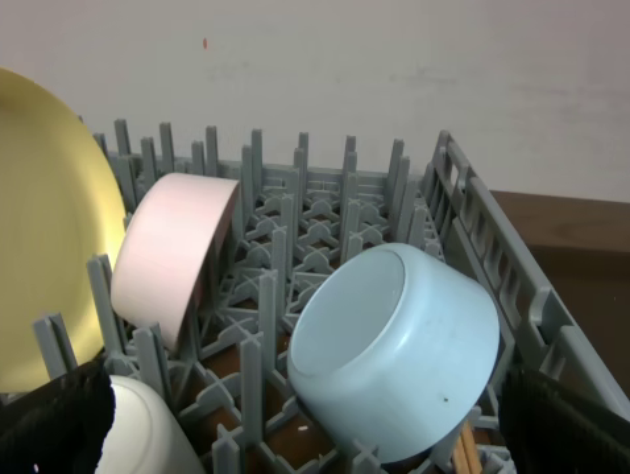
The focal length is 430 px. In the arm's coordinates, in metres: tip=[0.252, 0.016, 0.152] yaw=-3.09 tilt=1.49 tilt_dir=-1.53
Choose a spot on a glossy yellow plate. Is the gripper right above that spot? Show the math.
Glossy yellow plate: at (0, 210)
Where the gripper would land: below the picture
Error right in the picture ~ -0.177 m
Error up in the picture ~ 0.162 m
Picture right, in the arm's axes = (cos(yaw), sin(yaw)) = (cos(-3.09), sin(-3.09)) = (-0.999, -0.052)
Picture up, in the arm's axes = (-sin(yaw), cos(yaw)) = (0.052, -0.999)
Move = error right * picture right + error up * picture up = -0.177 * (-0.999, -0.052) + 0.162 * (0.052, -0.999) = (0.185, -0.153) m
New position = tip + move = (0.252, 0.016) + (0.185, -0.153) = (0.437, -0.137) m
Length of the move = sqrt(0.185**2 + (-0.153)**2) = 0.240 m
Lined up (within 0.02 m)? 0.240 >= 0.02, so no
